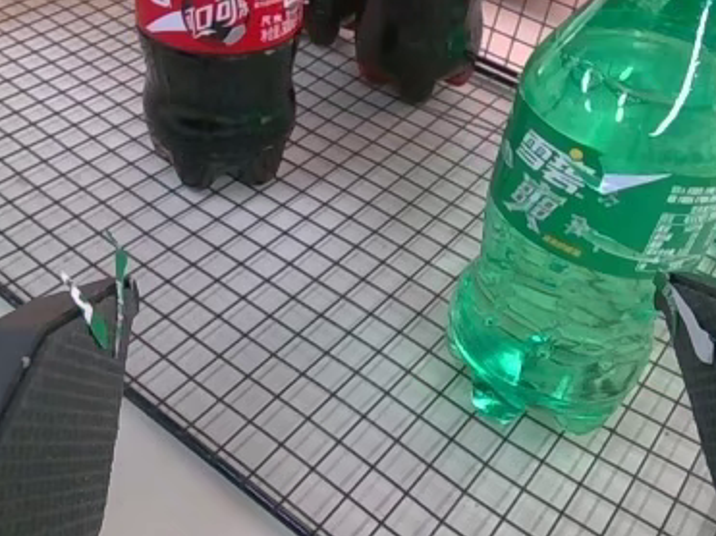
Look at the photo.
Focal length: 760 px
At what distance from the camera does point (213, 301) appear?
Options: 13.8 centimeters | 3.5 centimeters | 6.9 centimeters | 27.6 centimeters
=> 27.6 centimeters
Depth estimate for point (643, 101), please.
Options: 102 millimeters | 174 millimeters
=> 174 millimeters
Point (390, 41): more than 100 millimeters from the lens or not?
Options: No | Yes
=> Yes
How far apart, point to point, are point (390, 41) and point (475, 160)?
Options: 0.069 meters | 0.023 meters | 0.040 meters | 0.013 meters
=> 0.069 meters
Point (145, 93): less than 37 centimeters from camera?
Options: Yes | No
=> Yes
